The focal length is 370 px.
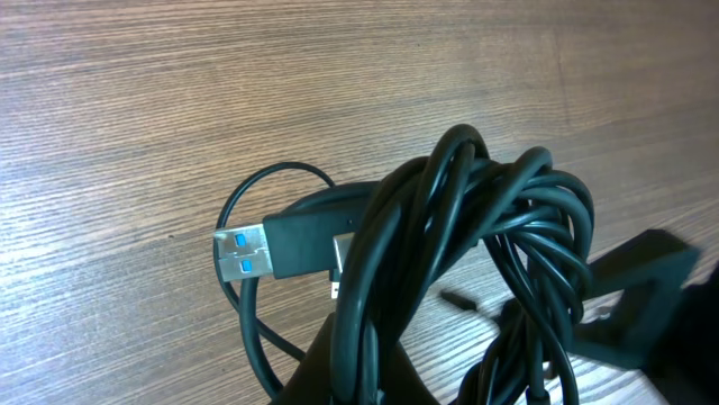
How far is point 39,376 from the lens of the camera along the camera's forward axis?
19.3 centimetres

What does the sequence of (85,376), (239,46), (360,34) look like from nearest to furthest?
1. (85,376)
2. (239,46)
3. (360,34)

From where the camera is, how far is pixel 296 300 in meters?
0.244

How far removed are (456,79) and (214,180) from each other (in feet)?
0.678

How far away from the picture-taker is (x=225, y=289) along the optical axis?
0.220 metres

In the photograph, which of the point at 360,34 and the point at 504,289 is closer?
the point at 360,34

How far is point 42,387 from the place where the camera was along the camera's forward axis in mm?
193

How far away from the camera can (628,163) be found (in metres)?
0.376

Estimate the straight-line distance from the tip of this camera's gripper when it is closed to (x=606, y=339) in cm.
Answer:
12.8

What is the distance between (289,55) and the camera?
0.252 meters

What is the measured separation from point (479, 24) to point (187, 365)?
0.341 meters

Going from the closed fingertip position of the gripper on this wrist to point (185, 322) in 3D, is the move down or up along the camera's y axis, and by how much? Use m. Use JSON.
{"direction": "down", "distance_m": 0.038}

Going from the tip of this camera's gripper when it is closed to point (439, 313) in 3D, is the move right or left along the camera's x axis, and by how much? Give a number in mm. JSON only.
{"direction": "right", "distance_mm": 63}

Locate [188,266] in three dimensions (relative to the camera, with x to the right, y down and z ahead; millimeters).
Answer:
(-105, 38, 222)

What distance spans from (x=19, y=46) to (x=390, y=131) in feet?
0.740

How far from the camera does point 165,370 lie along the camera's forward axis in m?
0.214

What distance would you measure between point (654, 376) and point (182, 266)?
0.246 m

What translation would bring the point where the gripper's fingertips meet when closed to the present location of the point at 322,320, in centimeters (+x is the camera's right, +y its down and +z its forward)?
(-2.5, 4.6, 15.5)

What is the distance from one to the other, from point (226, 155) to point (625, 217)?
1.262 ft

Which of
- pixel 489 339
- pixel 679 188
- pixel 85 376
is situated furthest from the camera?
pixel 679 188

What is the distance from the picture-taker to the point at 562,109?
344 millimetres

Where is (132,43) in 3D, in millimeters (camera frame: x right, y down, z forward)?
(-137, -96, 217)

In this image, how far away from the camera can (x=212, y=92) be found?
232mm

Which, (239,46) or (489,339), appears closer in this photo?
(239,46)

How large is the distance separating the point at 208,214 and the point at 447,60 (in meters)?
0.220

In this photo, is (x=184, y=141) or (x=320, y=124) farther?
(x=320, y=124)

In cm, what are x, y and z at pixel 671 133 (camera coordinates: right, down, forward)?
(34.9, -7.9, 40.4)
